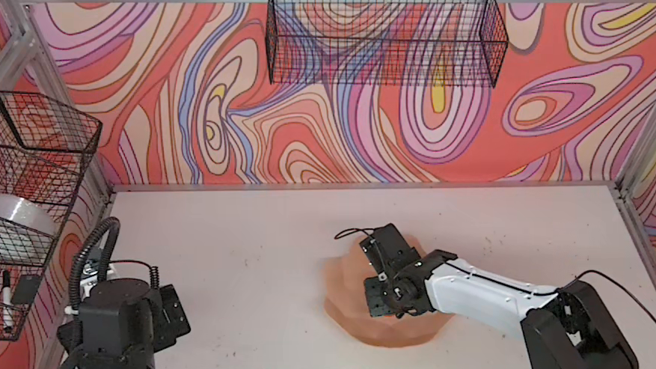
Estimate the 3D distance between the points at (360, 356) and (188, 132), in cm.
59.5
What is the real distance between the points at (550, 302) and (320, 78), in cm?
68.5
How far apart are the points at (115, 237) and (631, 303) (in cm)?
55.0
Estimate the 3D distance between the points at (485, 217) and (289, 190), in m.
0.45
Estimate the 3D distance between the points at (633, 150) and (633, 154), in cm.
2.4
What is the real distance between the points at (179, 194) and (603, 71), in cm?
93.2
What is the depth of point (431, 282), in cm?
72.0
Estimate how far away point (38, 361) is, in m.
1.01
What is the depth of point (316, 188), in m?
1.27
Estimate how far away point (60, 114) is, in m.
0.85
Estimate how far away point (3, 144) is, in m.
0.76
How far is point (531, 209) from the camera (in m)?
1.21
